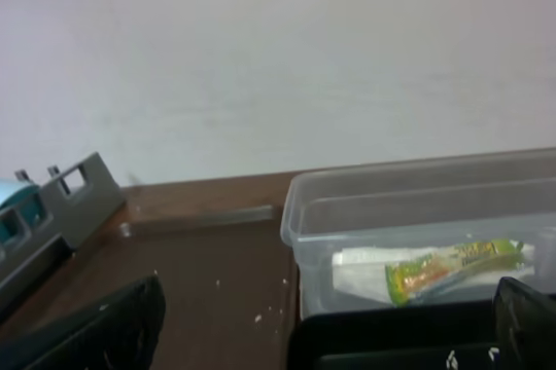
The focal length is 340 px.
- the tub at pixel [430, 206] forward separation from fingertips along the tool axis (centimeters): 28.3
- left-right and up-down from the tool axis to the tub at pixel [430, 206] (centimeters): right 12.6, then down 12.0
